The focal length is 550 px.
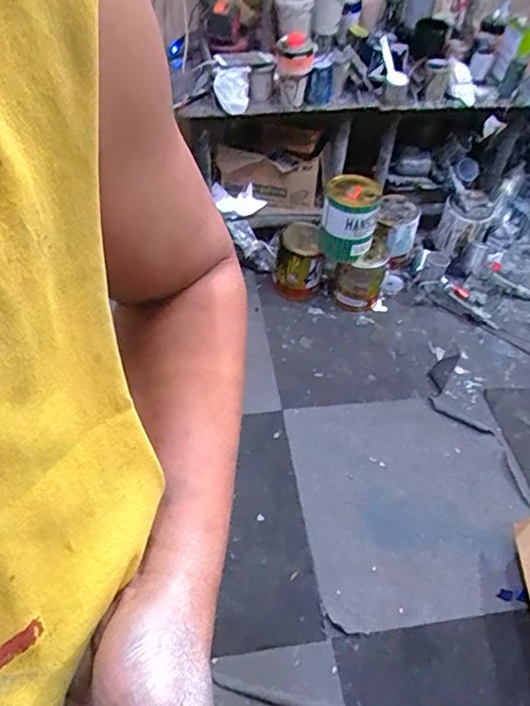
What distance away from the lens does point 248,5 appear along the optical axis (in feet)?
5.70

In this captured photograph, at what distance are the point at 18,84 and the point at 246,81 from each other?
1.56 m

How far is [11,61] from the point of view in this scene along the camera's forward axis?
16.7cm

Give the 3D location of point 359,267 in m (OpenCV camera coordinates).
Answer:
(0.297, -0.270, 1.737)

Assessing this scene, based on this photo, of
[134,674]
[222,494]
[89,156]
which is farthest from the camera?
[222,494]

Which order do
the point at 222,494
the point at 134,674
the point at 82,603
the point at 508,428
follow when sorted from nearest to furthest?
the point at 134,674 → the point at 82,603 → the point at 222,494 → the point at 508,428

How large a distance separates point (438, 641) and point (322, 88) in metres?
1.48

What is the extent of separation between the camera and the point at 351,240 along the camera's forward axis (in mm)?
1680

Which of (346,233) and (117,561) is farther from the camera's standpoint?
(346,233)

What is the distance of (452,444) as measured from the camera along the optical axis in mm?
1551

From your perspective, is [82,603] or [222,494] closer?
[82,603]

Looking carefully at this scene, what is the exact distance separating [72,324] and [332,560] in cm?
121.1

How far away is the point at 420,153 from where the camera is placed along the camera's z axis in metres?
1.92

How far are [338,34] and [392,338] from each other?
1.01 meters

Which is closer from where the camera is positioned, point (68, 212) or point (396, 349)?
point (68, 212)

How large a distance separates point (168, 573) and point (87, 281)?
0.15 metres

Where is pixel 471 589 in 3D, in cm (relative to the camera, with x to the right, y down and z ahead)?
(47.8, 54.8, 127.3)

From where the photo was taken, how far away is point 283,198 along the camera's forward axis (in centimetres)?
188.4

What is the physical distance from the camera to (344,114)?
6.012 feet

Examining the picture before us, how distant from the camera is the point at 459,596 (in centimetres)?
125.7

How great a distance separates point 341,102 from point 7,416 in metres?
1.66

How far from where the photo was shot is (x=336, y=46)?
1758 millimetres

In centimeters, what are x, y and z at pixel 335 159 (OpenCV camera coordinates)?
(23.3, -64.2, 182.8)
